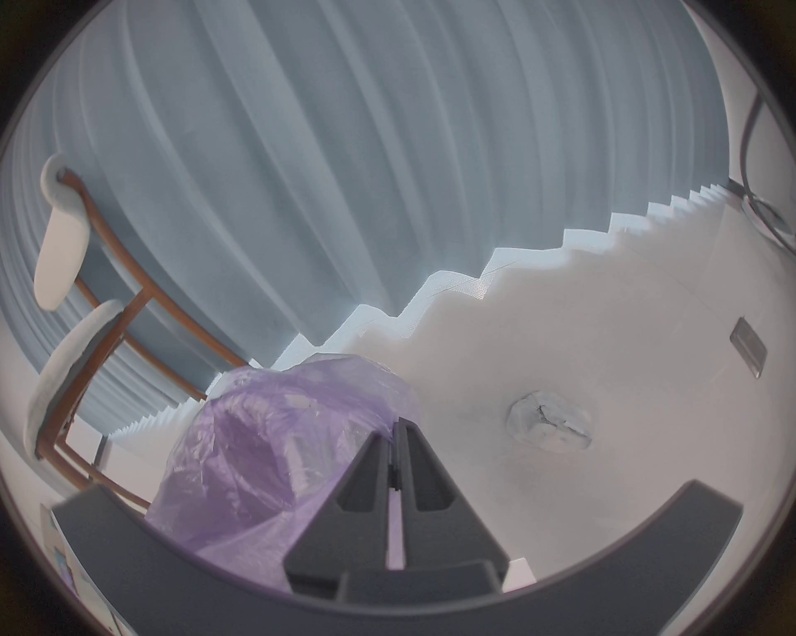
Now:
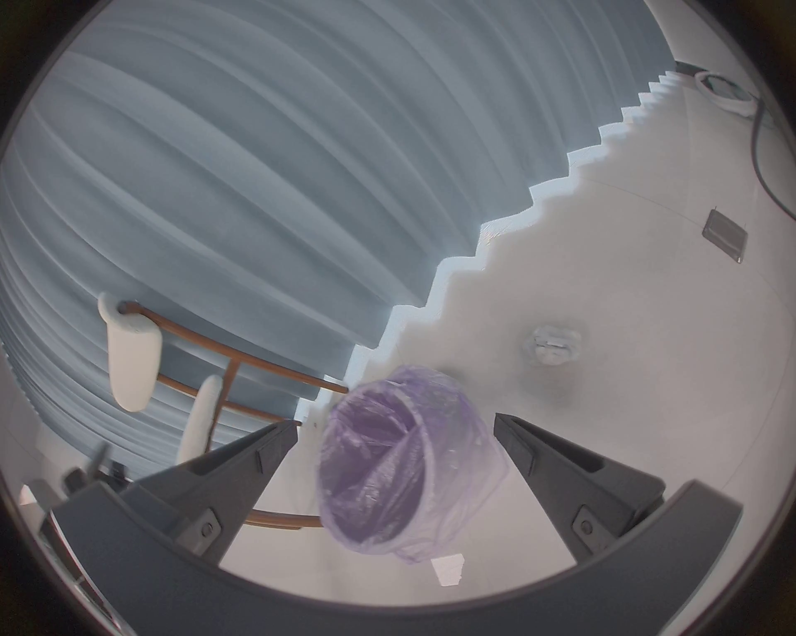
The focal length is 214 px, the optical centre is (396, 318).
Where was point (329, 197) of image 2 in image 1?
[332, 128]
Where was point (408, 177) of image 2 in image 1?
[438, 148]
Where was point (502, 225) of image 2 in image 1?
[518, 257]
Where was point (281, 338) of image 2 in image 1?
[209, 288]
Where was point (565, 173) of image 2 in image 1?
[604, 228]
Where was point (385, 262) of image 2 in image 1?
[367, 238]
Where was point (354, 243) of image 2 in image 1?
[337, 196]
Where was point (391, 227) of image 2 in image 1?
[392, 202]
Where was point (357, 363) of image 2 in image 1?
[291, 357]
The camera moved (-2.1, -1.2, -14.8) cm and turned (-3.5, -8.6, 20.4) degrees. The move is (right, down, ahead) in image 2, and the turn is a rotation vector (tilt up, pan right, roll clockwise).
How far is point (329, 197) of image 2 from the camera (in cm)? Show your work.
Match in image 1: (332, 128)
Lens distortion: too large to triangulate
Estimated depth ≈ 41.9 cm
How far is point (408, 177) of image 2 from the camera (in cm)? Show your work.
Match in image 1: (438, 148)
Lens distortion: too large to triangulate
Estimated depth ≈ 43.6 cm
